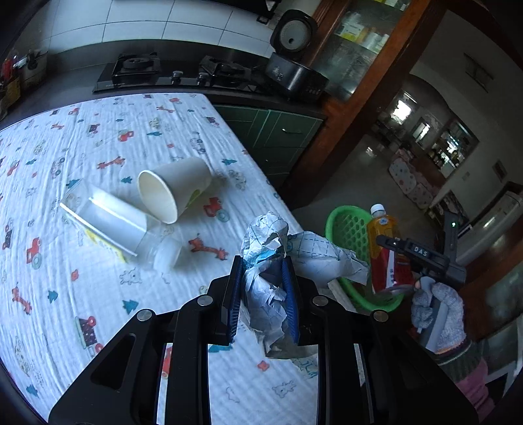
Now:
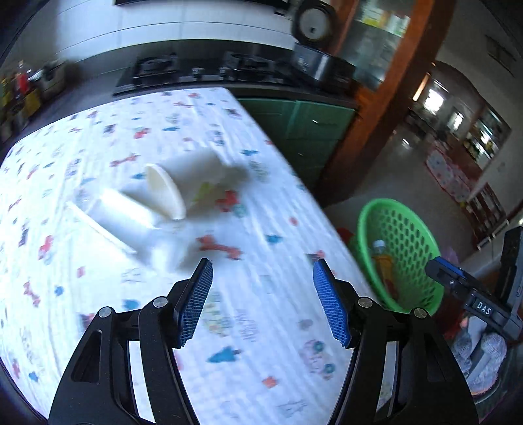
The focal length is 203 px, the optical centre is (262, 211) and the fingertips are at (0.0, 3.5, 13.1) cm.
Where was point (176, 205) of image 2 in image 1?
[171, 210]
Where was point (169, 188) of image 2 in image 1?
[165, 194]
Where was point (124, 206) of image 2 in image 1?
[116, 209]
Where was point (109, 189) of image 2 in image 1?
[99, 190]
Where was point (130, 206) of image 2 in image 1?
[123, 209]
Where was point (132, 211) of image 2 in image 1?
[125, 213]
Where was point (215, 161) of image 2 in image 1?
[206, 171]
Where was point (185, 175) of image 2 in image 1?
[179, 182]
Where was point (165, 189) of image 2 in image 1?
[159, 195]
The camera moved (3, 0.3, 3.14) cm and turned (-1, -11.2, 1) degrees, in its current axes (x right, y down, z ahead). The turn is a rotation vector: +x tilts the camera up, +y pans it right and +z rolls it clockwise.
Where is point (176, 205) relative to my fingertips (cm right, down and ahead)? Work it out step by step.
In image 1: (171, 210)
Lens distortion: small
With the camera's turn undone = (171, 210) rotated by (1, 11.2, -1) degrees = (215, 208)
Parallax in x = 215 - 176 = 39 px
Pixels from centre = 215 - 262 = -47 px
Depth = (focal length * move right - pixels from centre * move ahead) / parallax = (203 * 3 - (-47) * 3.14) / 39 = (609 - (-147.58)) / 39 = 756.58 / 39 = 19.4 cm
Right of the camera ≈ -8.8 cm
Down from the camera ≈ -0.6 cm
From the fingertips = (right, down, depth) - fingertips = (-8.8, -0.6, 19.4) - (0.0, 3.5, 13.1) = (-8.8, -4.1, 6.3) cm
Would the fingertips close on that exact spot? no
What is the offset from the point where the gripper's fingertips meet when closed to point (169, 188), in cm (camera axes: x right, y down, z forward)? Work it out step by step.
In image 1: (165, 194)
Lens distortion: small
With the camera's turn undone = (165, 194) rotated by (1, 11.2, -1) degrees = (210, 193)
Parallax in x = 210 - 169 = 41 px
Pixels from centre = 210 - 262 = -52 px
Depth = (focal length * move right - pixels from centre * move ahead) / parallax = (203 * 3 - (-52) * 3.14) / 41 = (609 - (-163.28)) / 41 = 772.28 / 41 = 18.8 cm
Right of the camera ≈ -9.4 cm
Down from the camera ≈ -2.3 cm
From the fingertips = (right, down, depth) - fingertips = (-9.4, -2.3, 18.8) - (0.0, 3.5, 13.1) = (-9.4, -5.8, 5.7) cm
Would the fingertips close on that exact spot? no
